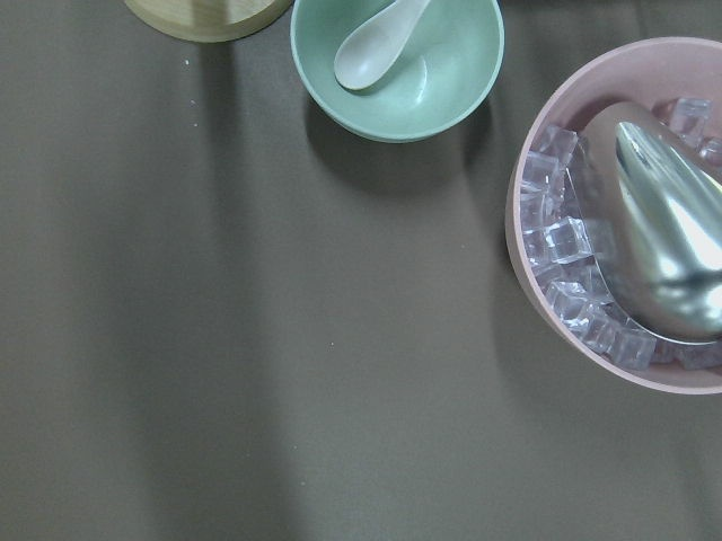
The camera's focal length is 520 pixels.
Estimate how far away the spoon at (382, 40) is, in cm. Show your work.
True size ≈ 3.3 cm
Edges: (365, 22), (398, 56)
Size in pixels = √((398 − 365)² + (56 − 22)²) = 47 px
Distance from the camera = focal length × true size / size in pixels = 520 × 3.3 / 47 = 36.5 cm
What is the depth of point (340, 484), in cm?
35.5
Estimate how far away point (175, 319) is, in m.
0.360
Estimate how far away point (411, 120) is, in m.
0.371
